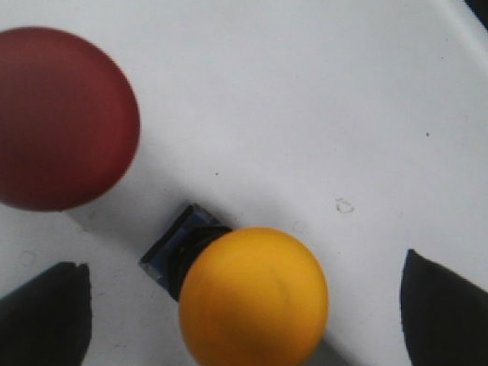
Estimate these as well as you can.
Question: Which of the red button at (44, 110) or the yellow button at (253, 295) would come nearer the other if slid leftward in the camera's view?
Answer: the yellow button

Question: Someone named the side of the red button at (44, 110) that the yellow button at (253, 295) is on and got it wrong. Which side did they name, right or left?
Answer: left

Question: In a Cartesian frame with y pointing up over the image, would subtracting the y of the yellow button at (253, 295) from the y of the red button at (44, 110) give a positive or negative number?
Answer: positive

